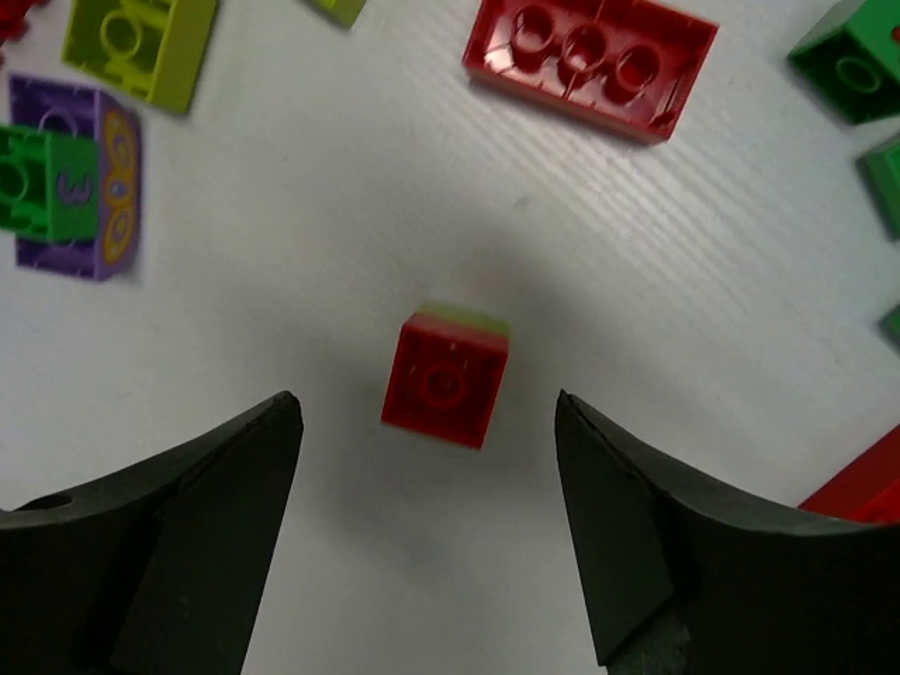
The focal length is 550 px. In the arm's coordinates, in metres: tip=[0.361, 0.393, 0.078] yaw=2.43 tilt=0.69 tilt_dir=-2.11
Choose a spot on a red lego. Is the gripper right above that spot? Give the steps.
Red lego: pixel (616, 63)
Going straight down, the gripper lands at: (435, 392)
Offset right in the picture ~ 0.048 m
Offset up in the picture ~ 0.093 m
Picture right, in the arm's axes = (cos(yaw), sin(yaw)) = (cos(2.43), sin(2.43)) = (-0.757, 0.653)
Picture up, in the arm's axes = (-sin(yaw), cos(yaw)) = (-0.653, -0.757)
Move = offset right * picture right + offset up * picture up = 0.048 * (-0.757, 0.653) + 0.093 * (-0.653, -0.757) = (-0.097, -0.039) m
Target = tip + move = (0.361, 0.393) + (-0.097, -0.039) = (0.264, 0.354) m
Length of the move = sqrt((-0.097)**2 + (-0.039)**2) = 0.105 m
Lined up (within 0.02 m)? 0.105 >= 0.02, so no
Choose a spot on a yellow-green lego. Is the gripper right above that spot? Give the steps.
Yellow-green lego: pixel (142, 45)
Going straight down, the gripper lands at: (435, 392)
Offset right in the picture ~ -0.097 m
Offset up in the picture ~ 0.103 m
Picture right, in the arm's axes = (cos(yaw), sin(yaw)) = (cos(2.43), sin(2.43)) = (-0.757, 0.653)
Picture up, in the arm's axes = (-sin(yaw), cos(yaw)) = (-0.653, -0.757)
Move = offset right * picture right + offset up * picture up = -0.097 * (-0.757, 0.653) + 0.103 * (-0.653, -0.757) = (0.006, -0.141) m
Target = tip + move = (0.361, 0.393) + (0.006, -0.141) = (0.367, 0.252) m
Length of the move = sqrt(0.006**2 + (-0.141)**2) = 0.141 m
Lined up (within 0.02 m)? 0.141 >= 0.02, so no
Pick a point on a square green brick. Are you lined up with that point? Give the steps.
Square green brick: pixel (48, 169)
Going straight down, the gripper lands at: (435, 392)
Offset right in the picture ~ -0.118 m
Offset up in the picture ~ 0.063 m
Picture right, in the arm's axes = (cos(yaw), sin(yaw)) = (cos(2.43), sin(2.43)) = (-0.757, 0.653)
Picture up, in the arm's axes = (-sin(yaw), cos(yaw)) = (-0.653, -0.757)
Move = offset right * picture right + offset up * picture up = -0.118 * (-0.757, 0.653) + 0.063 * (-0.653, -0.757) = (0.048, -0.125) m
Target = tip + move = (0.361, 0.393) + (0.048, -0.125) = (0.409, 0.268) m
Length of the move = sqrt(0.048**2 + (-0.125)**2) = 0.134 m
Lined up (within 0.02 m)? 0.134 >= 0.02, so no
